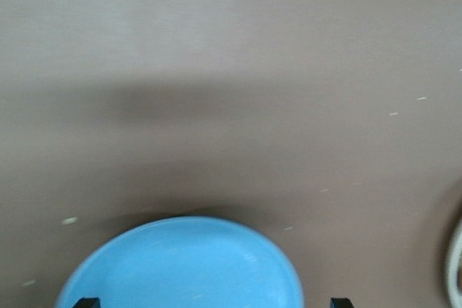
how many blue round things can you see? just one
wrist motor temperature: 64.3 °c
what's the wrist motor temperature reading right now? the wrist motor is at 64.3 °c.
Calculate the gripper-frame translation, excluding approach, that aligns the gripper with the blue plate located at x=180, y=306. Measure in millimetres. left: 42; down: 79
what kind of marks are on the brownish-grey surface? small pale flecks
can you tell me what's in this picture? a smooth, round blue object, like a plate or lid, sits on a brownish-grey surface with a few pale flecks, and part of a whitish curved object shows at the right edge.
